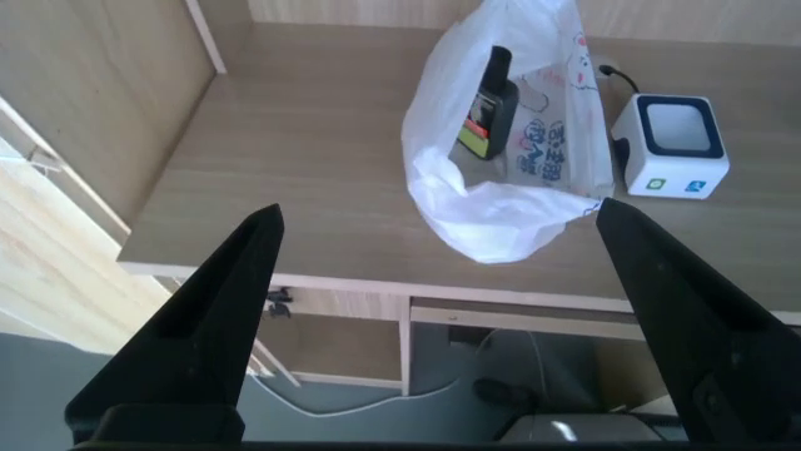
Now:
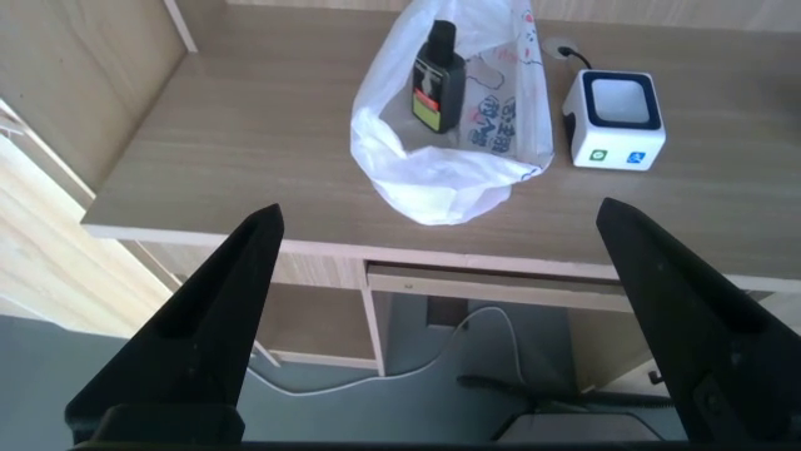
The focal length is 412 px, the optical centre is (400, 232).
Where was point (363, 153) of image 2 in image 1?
[423, 191]
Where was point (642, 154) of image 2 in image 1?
[703, 183]
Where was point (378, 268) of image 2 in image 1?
[422, 302]
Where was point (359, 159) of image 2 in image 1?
[418, 197]
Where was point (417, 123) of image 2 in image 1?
[463, 150]
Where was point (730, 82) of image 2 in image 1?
[781, 101]
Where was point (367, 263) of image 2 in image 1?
[412, 298]
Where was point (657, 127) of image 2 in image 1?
[720, 155]
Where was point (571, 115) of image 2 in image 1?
[623, 141]
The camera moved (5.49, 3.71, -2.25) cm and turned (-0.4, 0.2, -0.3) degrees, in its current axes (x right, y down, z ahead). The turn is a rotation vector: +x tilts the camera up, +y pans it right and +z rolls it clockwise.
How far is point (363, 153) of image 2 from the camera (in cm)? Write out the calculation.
Match in image 1: (423, 191)
Lens distortion: small
With the camera's turn undone = (423, 191) rotated by (0.4, -0.2, 0.3) degrees = (422, 188)
Disparity in x = 422 - 363 = 59 px
Pixels from centre = 422 - 400 = 22 px
Depth = (focal length * move right - pixels from centre * move ahead) / disparity = (412 * 5.49 - 22 * (-2.25)) / 59 = (2261.88 - (-49.5)) / 59 = 2311.38 / 59 = 39.2 cm
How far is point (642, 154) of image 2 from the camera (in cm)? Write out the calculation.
Match in image 1: (703, 183)
Lens distortion: small
With the camera's turn undone = (703, 183) rotated by (0.4, -0.2, 0.3) degrees = (701, 182)
Disparity in x = 701 - 642 = 59 px
Pixels from centre = 701 - 400 = 301 px
Depth = (focal length * move right - pixels from centre * move ahead) / disparity = (412 * 5.49 - 301 * (-2.25)) / 59 = (2261.88 - (-677.25)) / 59 = 2939.13 / 59 = 49.8 cm
